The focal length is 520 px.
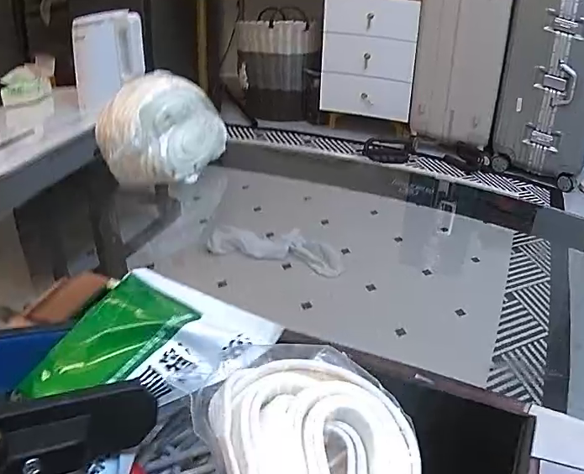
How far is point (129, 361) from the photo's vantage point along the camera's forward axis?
0.14 m

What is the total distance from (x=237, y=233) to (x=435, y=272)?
0.15 m

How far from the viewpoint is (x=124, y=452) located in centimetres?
12.6

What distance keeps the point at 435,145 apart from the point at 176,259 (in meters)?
1.64

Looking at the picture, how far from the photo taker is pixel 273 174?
51.8 cm

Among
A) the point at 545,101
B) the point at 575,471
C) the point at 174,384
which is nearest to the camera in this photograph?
the point at 174,384

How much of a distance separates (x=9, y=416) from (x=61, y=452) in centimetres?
1.5

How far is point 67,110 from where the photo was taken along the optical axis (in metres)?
1.19

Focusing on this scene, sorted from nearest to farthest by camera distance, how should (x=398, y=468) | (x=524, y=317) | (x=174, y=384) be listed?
(x=398, y=468), (x=174, y=384), (x=524, y=317)

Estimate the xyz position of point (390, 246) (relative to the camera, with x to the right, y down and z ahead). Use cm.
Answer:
(7.6, 0.6, 39.7)

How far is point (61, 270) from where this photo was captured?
1.211ft

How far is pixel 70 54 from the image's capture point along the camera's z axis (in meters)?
2.32

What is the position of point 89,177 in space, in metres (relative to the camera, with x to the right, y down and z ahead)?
(-0.218, -0.075, 0.535)

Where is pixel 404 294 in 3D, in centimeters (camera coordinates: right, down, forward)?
(7.6, 3.7, 34.1)

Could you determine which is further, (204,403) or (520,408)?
(520,408)

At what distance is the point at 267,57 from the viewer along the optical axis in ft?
6.66

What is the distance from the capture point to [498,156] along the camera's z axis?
1756 mm

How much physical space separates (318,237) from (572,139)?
1.54 meters

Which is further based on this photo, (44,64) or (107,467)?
(44,64)

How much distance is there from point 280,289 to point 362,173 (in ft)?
0.74

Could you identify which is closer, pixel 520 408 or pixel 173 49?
pixel 520 408

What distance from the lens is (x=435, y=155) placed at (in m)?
1.84

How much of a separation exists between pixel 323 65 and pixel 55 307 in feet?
5.79
